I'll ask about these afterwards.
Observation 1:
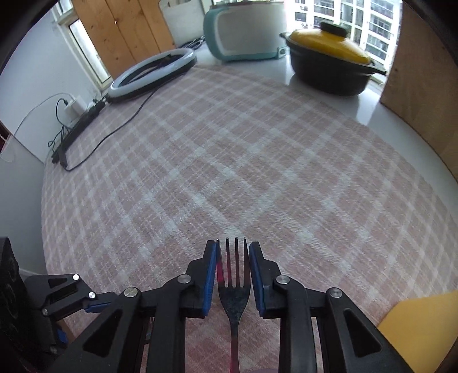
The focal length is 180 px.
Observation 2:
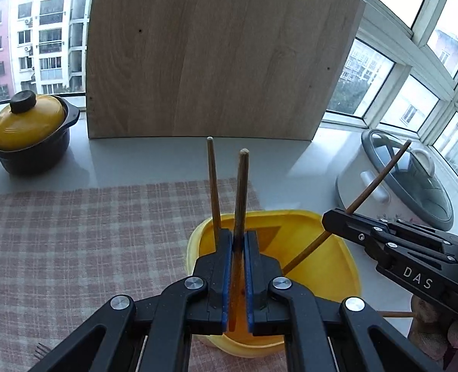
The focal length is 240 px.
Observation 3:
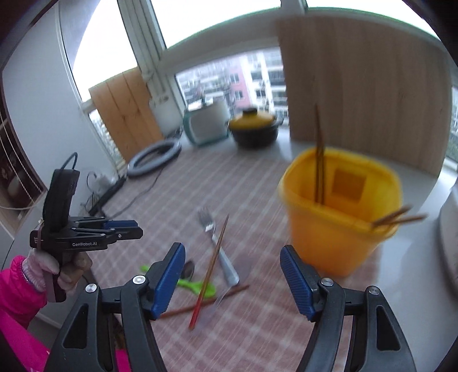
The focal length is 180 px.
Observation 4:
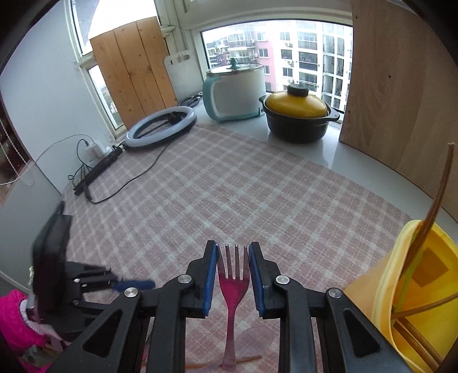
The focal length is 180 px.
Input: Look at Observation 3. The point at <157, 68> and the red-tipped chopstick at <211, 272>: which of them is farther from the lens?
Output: point at <157, 68>
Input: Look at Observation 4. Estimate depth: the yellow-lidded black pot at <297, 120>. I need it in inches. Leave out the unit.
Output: 12.2
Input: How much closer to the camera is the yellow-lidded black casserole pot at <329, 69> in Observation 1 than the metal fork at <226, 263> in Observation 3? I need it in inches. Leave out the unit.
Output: 4.3
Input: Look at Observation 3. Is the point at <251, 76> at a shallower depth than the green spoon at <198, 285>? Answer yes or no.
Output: No
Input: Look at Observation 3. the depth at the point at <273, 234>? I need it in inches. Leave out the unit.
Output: 11.9
